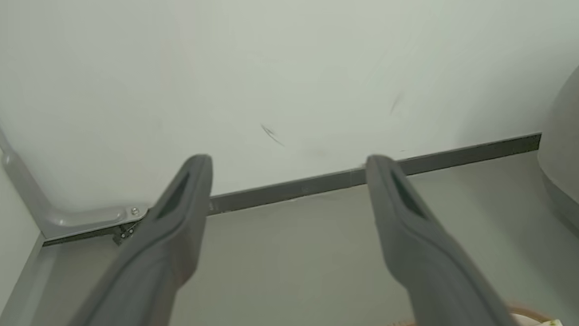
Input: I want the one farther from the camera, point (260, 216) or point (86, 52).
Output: point (260, 216)
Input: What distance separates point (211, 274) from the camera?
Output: ~0.739 m
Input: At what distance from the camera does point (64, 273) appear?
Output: ~0.782 m
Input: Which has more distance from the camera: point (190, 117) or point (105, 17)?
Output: point (190, 117)
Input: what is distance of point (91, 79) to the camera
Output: ~0.689 m
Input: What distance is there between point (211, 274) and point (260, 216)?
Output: ~0.168 m
